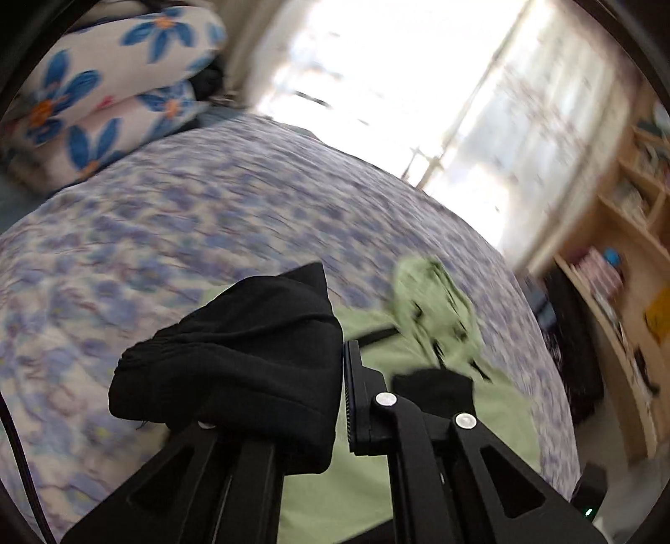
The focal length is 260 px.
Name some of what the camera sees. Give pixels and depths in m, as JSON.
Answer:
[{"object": "bed", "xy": [168, 218], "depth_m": 0.364}, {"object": "jacket", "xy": [342, 495], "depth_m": 0.189}, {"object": "black cuff", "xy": [235, 356], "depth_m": 0.081}]

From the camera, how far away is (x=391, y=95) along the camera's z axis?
0.97 metres

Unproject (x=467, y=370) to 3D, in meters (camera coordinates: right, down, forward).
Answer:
(0.249, 0.161, 0.417)

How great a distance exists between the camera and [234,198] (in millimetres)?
482

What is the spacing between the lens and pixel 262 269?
0.40 m

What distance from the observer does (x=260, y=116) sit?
105.4cm

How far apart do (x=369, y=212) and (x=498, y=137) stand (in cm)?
93.8

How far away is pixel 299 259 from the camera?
0.45 meters

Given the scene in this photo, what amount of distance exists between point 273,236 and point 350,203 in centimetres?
29.3

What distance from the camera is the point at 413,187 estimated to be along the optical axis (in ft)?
3.81

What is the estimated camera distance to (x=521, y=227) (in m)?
1.10

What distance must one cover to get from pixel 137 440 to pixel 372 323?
1.155ft

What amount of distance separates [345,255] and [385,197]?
0.42 metres

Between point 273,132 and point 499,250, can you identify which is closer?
point 273,132

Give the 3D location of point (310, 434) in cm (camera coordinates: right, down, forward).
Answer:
(-0.6, 4.3, 6.5)

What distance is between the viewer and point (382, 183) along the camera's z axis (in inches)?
37.99

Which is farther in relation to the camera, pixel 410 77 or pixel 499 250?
pixel 499 250

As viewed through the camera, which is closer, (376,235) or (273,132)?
(376,235)
